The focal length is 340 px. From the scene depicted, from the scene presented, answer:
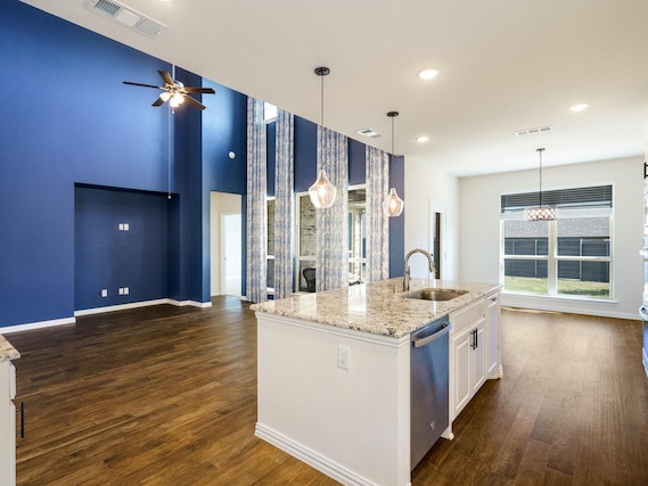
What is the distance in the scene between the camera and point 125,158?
20.4 feet

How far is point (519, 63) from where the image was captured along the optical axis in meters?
2.82

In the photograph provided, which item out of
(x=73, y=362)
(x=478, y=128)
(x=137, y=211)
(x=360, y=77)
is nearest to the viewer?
(x=360, y=77)

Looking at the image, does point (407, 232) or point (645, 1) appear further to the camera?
point (407, 232)

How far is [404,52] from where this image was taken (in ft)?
8.76

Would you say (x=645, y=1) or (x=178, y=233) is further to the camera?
(x=178, y=233)

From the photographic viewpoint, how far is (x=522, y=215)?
23.6 feet

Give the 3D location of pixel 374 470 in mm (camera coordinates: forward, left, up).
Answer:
(1840, -269, -1224)

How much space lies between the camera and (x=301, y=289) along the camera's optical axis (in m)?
7.22

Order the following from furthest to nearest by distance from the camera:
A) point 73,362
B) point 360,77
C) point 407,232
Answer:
point 407,232 > point 73,362 > point 360,77

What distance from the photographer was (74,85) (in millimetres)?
5559

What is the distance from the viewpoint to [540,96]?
3464 mm

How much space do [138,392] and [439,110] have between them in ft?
13.8

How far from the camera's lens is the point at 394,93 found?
3.43 m

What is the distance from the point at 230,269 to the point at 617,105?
26.1 ft

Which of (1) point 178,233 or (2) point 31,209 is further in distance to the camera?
(1) point 178,233

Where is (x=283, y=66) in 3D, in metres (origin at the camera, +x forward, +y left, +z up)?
(2.89, 0.35, 1.49)

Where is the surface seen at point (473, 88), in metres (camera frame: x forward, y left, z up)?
(3.29, -1.43, 1.49)

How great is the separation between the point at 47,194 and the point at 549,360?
739cm

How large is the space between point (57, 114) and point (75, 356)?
3868mm

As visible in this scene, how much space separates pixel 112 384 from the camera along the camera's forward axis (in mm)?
3253

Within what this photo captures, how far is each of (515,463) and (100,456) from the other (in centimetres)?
260

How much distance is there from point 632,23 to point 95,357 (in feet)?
18.8
